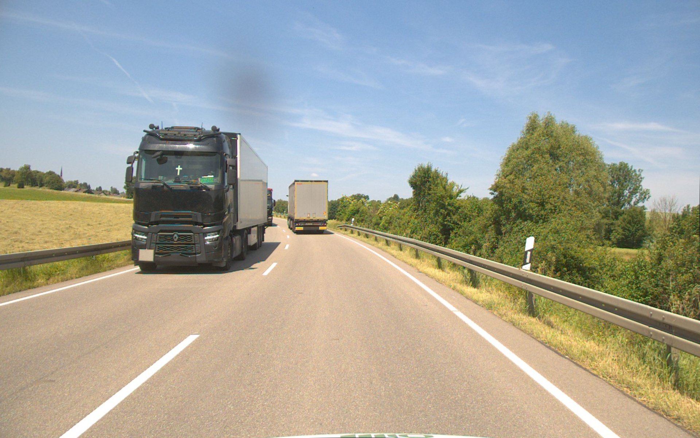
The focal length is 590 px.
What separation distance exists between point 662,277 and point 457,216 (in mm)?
22660

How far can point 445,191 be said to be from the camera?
123ft

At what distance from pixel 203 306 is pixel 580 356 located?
246 inches

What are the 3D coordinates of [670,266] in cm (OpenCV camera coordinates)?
(632, 99, 1182)

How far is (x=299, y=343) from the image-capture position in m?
7.23

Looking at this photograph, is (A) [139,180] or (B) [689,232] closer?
(B) [689,232]

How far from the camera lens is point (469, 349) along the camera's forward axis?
22.9 ft

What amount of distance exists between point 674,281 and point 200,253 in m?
11.8

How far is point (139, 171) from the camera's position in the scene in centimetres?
1687

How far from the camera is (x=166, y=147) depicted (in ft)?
55.2

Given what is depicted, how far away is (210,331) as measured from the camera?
7.85m

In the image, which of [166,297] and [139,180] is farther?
[139,180]

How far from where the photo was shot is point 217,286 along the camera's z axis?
42.4 feet

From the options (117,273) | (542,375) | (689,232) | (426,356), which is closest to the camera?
(542,375)

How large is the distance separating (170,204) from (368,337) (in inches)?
423

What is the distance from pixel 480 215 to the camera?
1398 inches

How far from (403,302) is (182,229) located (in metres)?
8.23

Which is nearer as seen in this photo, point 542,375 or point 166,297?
point 542,375

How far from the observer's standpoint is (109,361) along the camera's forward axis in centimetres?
620

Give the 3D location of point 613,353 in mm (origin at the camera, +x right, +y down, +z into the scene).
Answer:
(2748, 1396, 6267)

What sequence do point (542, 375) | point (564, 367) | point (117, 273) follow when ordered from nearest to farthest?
point (542, 375) → point (564, 367) → point (117, 273)

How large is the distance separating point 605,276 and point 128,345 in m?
16.8

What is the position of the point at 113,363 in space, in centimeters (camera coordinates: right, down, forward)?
(-252, 147, 615)
